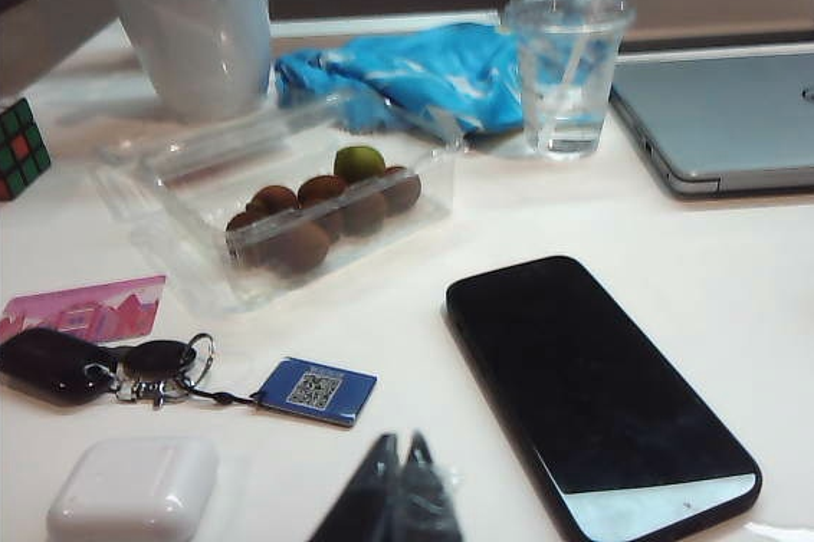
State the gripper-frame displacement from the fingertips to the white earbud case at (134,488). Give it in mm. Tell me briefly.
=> Should be 115mm left, 133mm down and 95mm forward.
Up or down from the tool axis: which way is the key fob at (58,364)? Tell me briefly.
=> Shift down.
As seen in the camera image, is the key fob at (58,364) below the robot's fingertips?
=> No.
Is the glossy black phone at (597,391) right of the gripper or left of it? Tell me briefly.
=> It's right for the glossy black phone at (597,391).
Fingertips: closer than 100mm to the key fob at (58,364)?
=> no
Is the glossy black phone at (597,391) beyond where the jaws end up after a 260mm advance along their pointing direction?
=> no
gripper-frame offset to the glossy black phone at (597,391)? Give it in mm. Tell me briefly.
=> Go 66mm right, 136mm down and 148mm forward.
